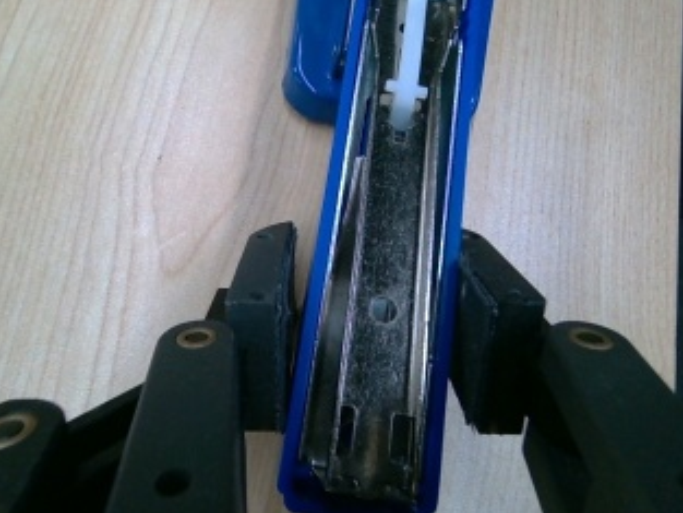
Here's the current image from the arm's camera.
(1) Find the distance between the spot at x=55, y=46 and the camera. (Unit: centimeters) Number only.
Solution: 11.5
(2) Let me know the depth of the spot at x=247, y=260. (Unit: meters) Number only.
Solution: 0.081
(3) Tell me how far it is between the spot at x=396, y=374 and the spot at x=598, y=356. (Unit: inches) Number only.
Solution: 1.1
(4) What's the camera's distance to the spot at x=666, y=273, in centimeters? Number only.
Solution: 12.9
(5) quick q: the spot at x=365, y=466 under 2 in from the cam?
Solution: No
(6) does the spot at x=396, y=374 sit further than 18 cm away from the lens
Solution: No
